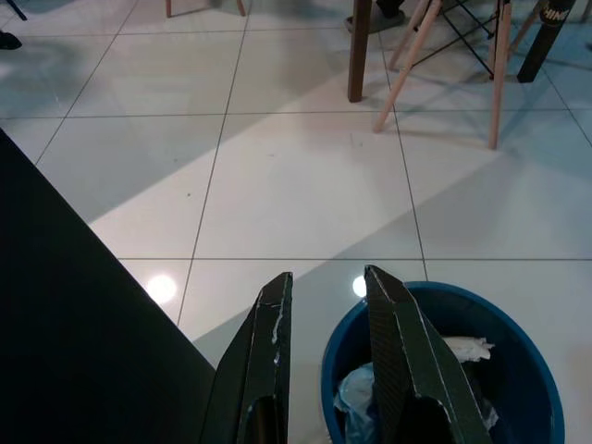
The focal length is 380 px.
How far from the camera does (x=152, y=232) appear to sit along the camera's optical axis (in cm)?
94.3

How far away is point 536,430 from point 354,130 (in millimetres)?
864

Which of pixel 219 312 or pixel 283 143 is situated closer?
pixel 219 312

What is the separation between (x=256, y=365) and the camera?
7.3 cm

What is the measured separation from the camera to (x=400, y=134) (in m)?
1.12

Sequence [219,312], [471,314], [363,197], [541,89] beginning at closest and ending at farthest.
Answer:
[471,314] → [219,312] → [363,197] → [541,89]

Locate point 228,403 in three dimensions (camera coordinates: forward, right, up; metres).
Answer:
(0.068, -0.013, -0.033)

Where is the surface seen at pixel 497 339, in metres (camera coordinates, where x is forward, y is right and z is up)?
(0.526, 0.274, -0.166)

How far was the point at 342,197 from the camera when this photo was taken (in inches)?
38.98

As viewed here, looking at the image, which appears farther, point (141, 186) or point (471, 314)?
point (141, 186)

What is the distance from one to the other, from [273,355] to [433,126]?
1.18 m

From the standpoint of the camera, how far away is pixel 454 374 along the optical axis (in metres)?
0.07

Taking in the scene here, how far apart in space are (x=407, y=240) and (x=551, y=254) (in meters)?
0.33

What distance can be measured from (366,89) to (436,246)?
0.62 m

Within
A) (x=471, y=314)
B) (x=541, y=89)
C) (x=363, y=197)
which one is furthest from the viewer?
(x=541, y=89)

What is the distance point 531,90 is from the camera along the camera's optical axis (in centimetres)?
123.9

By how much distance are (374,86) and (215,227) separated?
72.3 centimetres

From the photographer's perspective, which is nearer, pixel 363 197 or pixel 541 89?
pixel 363 197

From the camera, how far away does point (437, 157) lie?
1.06 meters

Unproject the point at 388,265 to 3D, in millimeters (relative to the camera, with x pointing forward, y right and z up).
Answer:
(878, 205, -102)

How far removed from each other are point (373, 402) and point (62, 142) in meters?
1.13

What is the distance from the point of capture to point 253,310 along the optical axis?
0.298ft

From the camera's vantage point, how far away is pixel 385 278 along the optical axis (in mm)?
101
